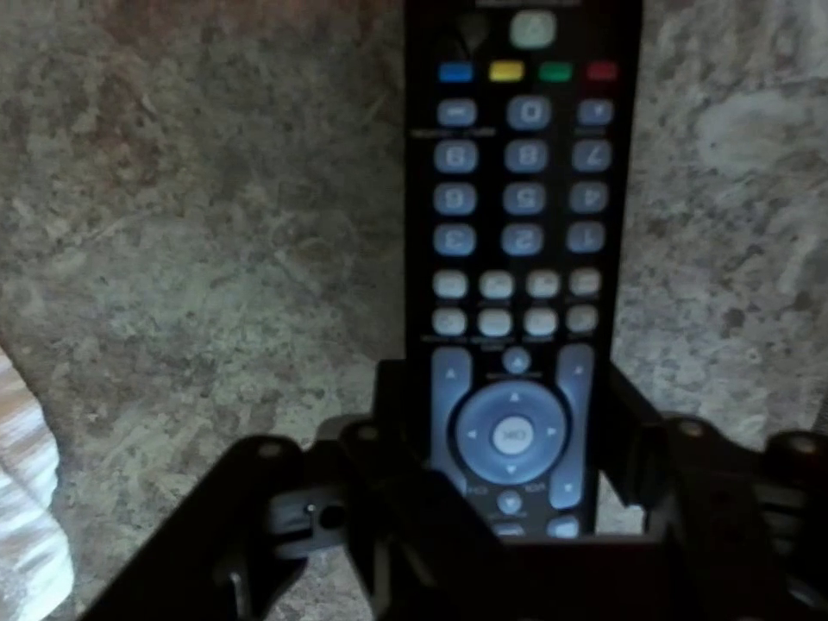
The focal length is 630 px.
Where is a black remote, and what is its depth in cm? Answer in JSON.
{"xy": [518, 65], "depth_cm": 12.7}
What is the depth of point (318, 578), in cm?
21.6
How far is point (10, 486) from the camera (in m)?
0.17
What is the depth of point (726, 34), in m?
0.14
